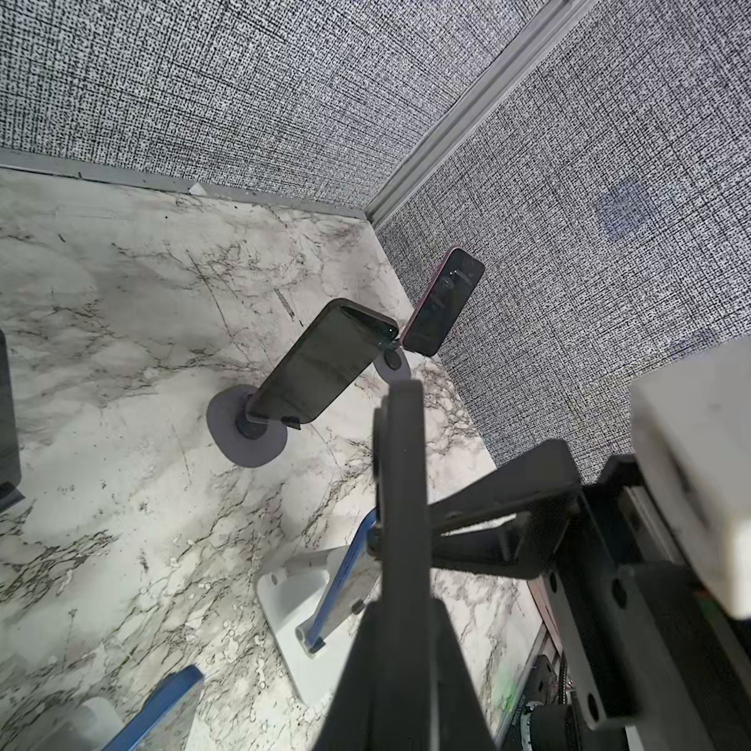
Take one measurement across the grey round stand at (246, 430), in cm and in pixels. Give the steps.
Actual span ≈ 8.3 cm
Endpoints: (217, 394), (270, 460)
Span in pixels = √((270 - 217)² + (460 - 394)²) = 85 px
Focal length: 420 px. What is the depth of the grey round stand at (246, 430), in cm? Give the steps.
Depth = focal length × actual span / span in pixels = 420 × 8.3 / 85 = 41.0 cm
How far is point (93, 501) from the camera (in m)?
0.314
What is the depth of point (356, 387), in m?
0.575
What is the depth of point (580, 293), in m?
0.679
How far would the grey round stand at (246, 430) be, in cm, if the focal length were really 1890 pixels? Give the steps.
Depth = focal length × actual span / span in pixels = 1890 × 8.3 / 85 = 184.6 cm
